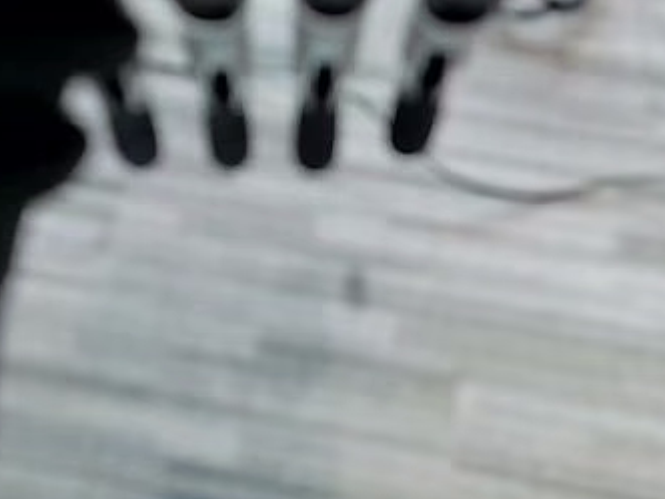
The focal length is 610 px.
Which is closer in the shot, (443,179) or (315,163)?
(315,163)

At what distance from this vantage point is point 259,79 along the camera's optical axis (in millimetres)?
570

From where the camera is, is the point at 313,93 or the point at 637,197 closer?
the point at 313,93

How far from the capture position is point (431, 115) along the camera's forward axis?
14.1 cm

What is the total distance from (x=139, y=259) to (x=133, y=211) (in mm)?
45

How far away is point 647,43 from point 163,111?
464 millimetres

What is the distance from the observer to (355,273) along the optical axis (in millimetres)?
501

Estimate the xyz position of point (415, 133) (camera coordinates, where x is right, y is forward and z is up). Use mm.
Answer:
(20, 149, 28)

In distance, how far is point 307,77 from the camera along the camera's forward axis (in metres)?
0.142

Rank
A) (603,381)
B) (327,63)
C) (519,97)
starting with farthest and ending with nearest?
(519,97)
(603,381)
(327,63)

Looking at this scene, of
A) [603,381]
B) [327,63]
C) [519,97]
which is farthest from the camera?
[519,97]

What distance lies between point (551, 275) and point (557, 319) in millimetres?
37

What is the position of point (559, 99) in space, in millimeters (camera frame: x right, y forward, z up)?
(209, 567, 138)

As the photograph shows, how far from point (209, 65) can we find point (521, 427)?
0.408 metres

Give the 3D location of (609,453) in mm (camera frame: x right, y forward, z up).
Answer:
(203, 454, -150)

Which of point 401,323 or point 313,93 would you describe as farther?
point 401,323

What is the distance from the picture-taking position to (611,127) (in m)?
0.556

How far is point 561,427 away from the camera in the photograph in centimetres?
46.0

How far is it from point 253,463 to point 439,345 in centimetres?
16.8

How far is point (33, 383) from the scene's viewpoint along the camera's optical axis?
462 millimetres

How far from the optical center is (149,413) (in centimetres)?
45.7

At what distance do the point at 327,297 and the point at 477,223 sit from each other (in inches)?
5.65

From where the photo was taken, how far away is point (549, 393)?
46.9 centimetres
